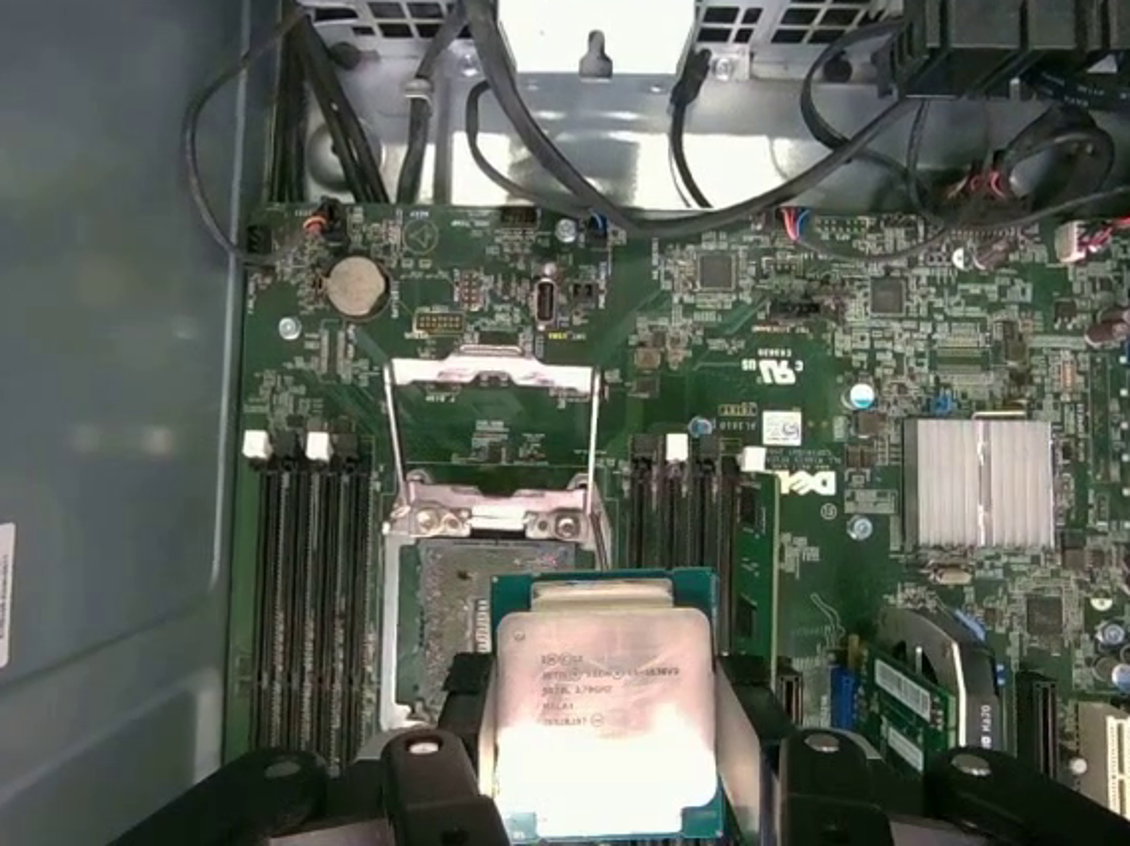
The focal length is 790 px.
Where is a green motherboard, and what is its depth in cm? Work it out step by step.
Location: (766, 369)
Endpoints: (239, 485), (1127, 494)
Apparent size = sqrt((1127 - 239)^2 + (494 - 485)^2) = 888 px
Actual size: about 29.8 cm
Depth = focal length * actual size / apparent size = 790 * 29.8 / 888 = 26.5 cm
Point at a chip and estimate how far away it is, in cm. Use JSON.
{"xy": [889, 292], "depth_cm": 26.6}
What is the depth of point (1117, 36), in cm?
19.5
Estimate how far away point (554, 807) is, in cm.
15.1
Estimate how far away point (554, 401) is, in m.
0.266
